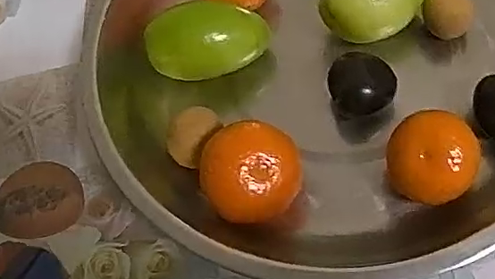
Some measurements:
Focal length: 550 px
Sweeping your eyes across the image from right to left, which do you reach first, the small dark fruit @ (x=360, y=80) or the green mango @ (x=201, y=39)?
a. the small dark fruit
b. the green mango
a

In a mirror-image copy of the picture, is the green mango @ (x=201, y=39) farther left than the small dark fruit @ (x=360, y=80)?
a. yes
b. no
b

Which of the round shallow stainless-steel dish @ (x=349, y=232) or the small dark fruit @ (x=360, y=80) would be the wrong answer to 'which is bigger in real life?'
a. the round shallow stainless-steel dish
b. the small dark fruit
b

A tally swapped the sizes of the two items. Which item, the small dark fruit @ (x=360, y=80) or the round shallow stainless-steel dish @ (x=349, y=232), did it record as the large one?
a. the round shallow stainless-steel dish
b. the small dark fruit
b

